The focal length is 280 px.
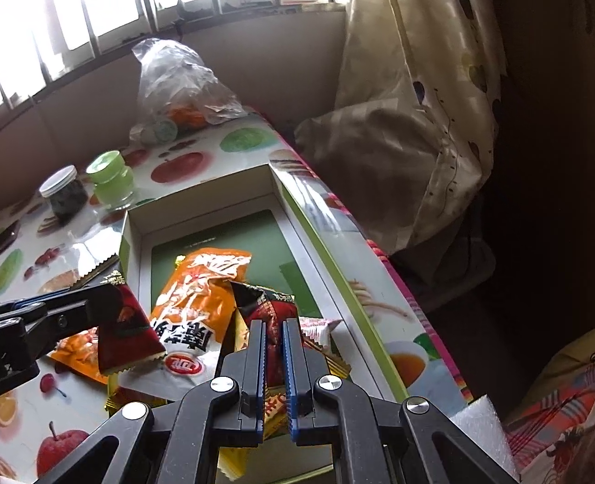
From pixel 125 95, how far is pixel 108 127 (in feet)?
0.270

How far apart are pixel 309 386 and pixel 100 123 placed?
2.214ft

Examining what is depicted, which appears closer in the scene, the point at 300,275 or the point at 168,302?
the point at 168,302

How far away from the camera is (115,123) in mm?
496

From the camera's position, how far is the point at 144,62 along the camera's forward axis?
1.185 ft

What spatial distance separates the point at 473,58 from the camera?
0.351 meters

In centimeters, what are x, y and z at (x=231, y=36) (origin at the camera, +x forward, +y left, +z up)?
(48.6, 13.0, 45.2)

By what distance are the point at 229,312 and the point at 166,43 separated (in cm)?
44.7

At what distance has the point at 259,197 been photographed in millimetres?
279

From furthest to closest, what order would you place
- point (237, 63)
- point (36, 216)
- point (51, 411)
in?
point (237, 63)
point (36, 216)
point (51, 411)

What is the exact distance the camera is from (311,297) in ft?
0.622

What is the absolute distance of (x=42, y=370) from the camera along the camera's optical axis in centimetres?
15.1

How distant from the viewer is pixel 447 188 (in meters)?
0.465

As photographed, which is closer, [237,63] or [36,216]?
[36,216]

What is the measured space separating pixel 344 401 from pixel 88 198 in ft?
1.510

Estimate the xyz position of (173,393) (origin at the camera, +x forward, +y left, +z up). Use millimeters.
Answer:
(110, 57, -71)

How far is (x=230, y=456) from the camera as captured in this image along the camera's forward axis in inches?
3.90

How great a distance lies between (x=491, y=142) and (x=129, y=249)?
591 millimetres

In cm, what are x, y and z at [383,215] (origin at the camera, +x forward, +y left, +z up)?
(54.2, -17.0, 5.4)

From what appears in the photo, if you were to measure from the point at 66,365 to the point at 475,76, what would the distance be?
0.684 m

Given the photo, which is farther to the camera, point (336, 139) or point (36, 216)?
point (336, 139)

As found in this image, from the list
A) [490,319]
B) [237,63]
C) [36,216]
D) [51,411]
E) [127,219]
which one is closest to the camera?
[51,411]

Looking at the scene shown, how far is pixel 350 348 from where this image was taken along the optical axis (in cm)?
16.0
